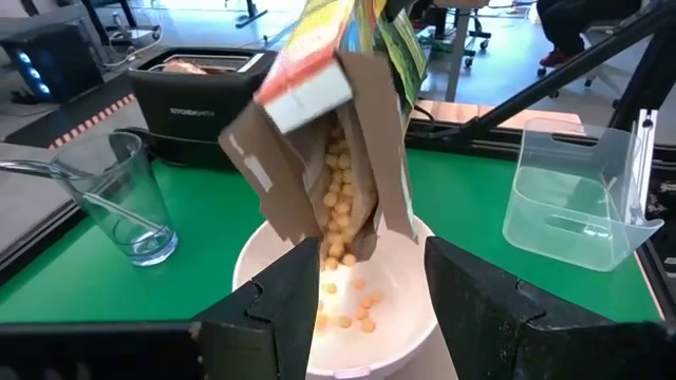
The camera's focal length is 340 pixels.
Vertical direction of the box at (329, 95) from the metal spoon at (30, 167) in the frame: up
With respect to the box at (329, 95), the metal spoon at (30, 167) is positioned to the left in the frame.
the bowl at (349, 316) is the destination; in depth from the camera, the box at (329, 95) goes farther
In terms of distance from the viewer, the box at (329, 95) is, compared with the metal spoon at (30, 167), closer.
